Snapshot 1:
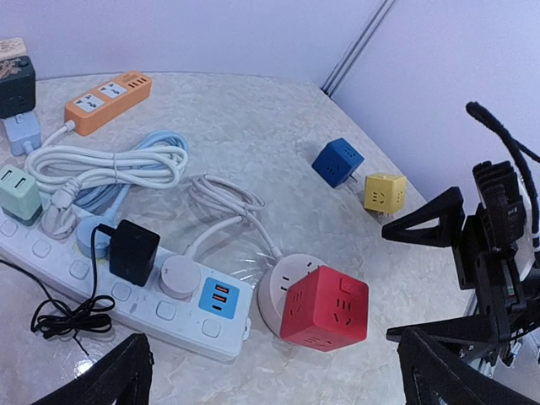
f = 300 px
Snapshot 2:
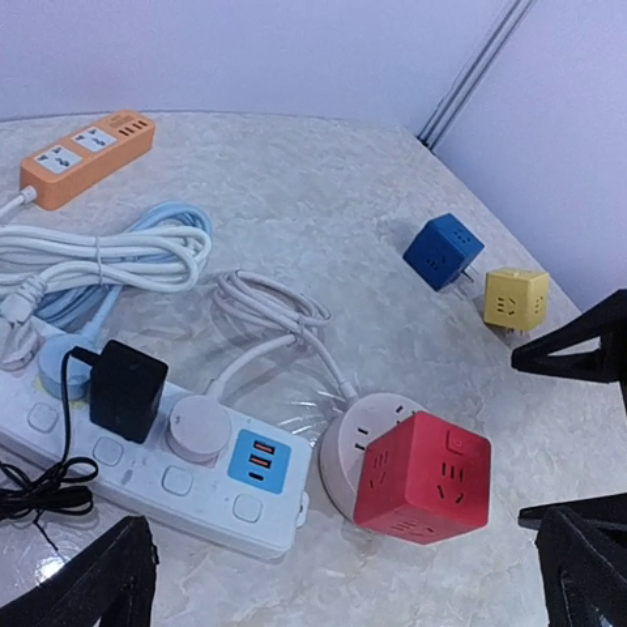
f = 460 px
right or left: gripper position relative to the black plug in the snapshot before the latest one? Right
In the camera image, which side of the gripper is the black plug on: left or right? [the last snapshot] Left
